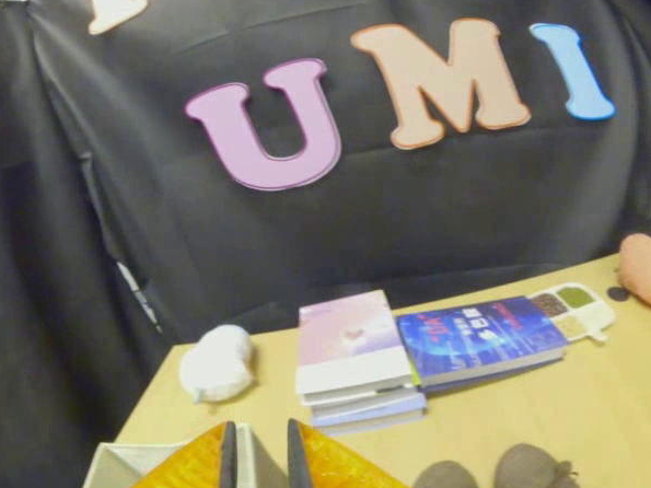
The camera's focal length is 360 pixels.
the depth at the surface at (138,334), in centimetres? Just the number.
82
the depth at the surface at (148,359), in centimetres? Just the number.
83
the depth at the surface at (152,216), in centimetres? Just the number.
81
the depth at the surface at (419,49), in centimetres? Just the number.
64
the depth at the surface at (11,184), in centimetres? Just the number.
54
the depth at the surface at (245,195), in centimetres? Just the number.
81
